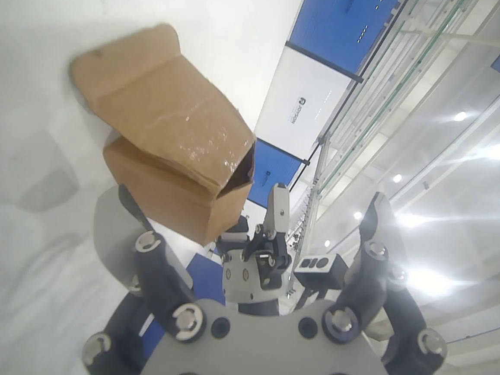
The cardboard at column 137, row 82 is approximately 0.10 meters in width.
